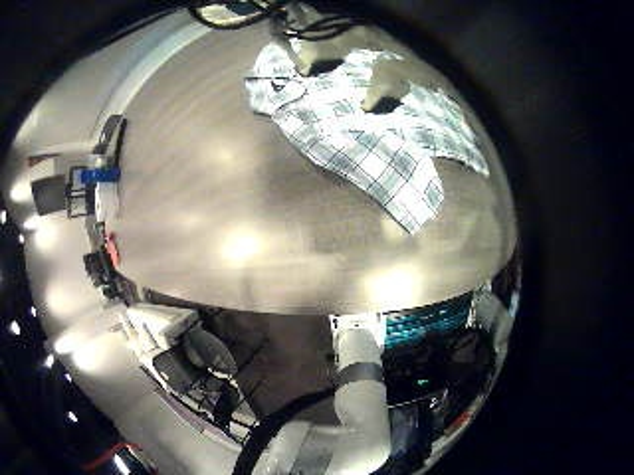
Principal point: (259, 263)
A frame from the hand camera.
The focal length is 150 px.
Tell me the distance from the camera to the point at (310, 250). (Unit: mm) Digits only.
229
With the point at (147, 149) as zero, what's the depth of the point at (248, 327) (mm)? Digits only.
1026
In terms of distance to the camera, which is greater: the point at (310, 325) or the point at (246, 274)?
point at (310, 325)
